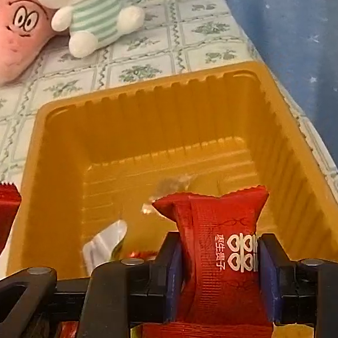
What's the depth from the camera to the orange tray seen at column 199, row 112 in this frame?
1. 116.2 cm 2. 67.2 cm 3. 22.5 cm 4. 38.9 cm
4
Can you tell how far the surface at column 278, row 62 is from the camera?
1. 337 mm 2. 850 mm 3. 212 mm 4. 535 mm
2
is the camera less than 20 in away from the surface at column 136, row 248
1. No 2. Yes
2
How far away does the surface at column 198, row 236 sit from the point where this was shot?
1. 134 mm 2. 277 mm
1
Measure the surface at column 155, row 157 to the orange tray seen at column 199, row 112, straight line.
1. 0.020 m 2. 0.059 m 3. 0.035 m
2
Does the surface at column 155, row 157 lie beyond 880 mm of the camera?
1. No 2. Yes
1
